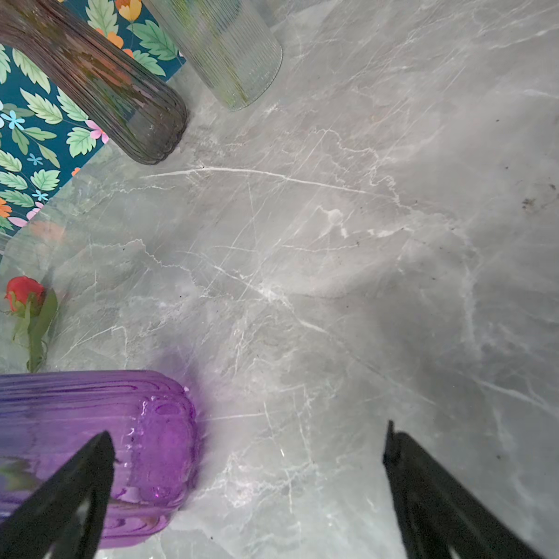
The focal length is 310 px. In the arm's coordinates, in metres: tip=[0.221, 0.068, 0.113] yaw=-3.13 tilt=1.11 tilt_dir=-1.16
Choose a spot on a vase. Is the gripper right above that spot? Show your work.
Vase: at (126, 99)
Where the gripper would land: (367, 450)
Gap right in the image ≈ -0.183 m
Gap up in the image ≈ 0.339 m
Image right, in the arm's axes = (cos(yaw), sin(yaw)) = (cos(-3.13), sin(-3.13)) = (-1.000, -0.012)
Image up, in the arm's axes = (-sin(yaw), cos(yaw)) = (0.012, -1.000)
Move = gap right × image right + gap up × image up = -0.183 × (-1.000, -0.012) + 0.339 × (0.012, -1.000) = (0.187, -0.337) m
Target = tip + move = (0.221, 0.068) + (0.187, -0.337) = (0.408, -0.269) m
Length of the move = √(0.187² + (-0.337)²) = 0.385 m
Lined up (within 0.02 m)? 0.385 ≥ 0.02, so no
